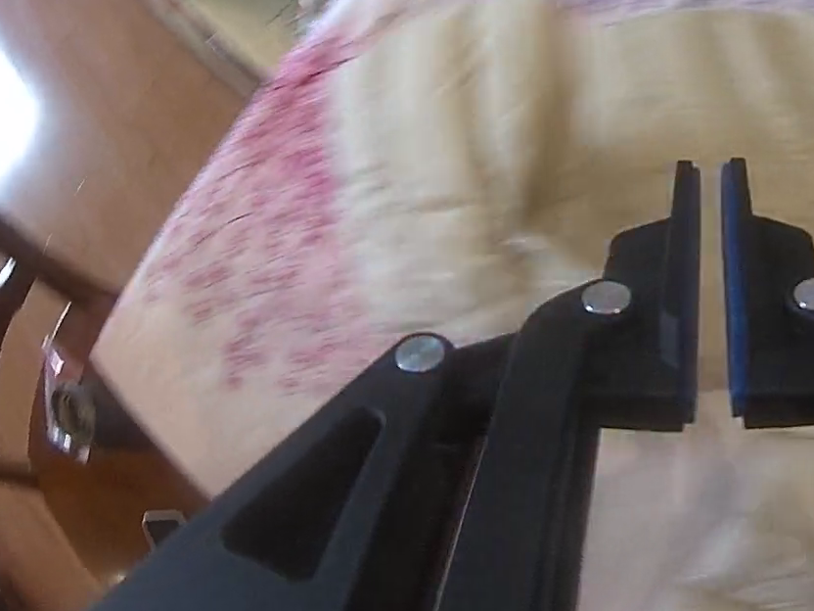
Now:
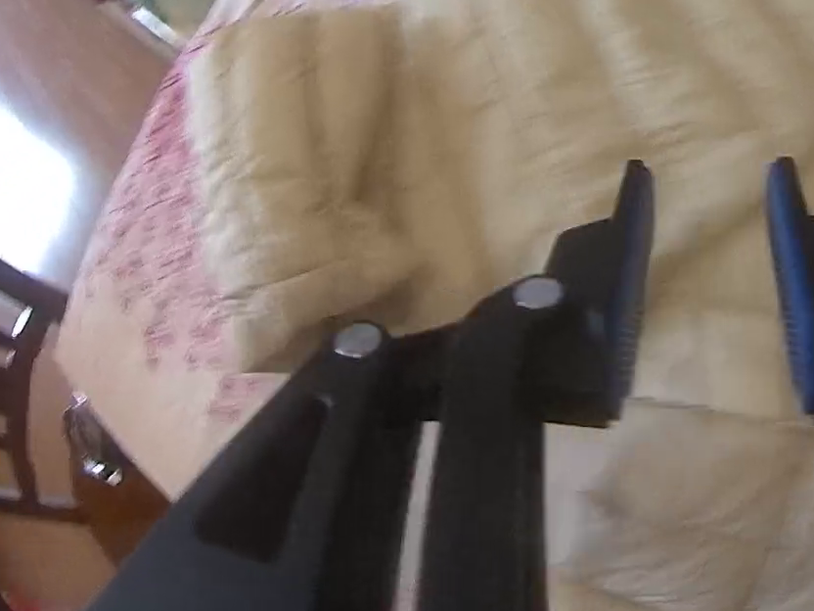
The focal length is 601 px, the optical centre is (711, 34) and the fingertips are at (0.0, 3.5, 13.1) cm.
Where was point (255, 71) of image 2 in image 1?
[417, 100]
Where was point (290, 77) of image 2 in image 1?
[451, 110]
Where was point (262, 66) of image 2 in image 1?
[425, 98]
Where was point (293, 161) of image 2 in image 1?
[460, 197]
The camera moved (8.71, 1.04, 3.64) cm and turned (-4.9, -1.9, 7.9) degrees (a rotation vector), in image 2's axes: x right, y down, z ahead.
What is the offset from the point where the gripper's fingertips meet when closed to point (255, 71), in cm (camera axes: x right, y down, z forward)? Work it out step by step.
In image 1: (417, 100)
Lens distortion: too large to triangulate
Depth ~ 21.4 cm
Right of the camera ~ -20.6 cm
Down from the camera ~ 1.7 cm
From the fingertips = (right, down, depth) - fingertips = (-20.6, 1.7, 21.4) - (0.0, 3.5, 13.1) = (-20.6, -1.8, 8.3) cm
If I closed now, would that point be between the fingertips? no
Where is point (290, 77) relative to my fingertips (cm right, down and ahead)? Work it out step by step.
In image 1: (451, 110)
Lens distortion: too large to triangulate
Depth ~ 22.0 cm
Right of the camera ~ -18.8 cm
Down from the camera ~ 2.0 cm
From the fingertips = (right, down, depth) - fingertips = (-18.8, 2.0, 22.0) - (0.0, 3.5, 13.1) = (-18.8, -1.5, 8.9) cm
If I closed now, would that point be between the fingertips? no
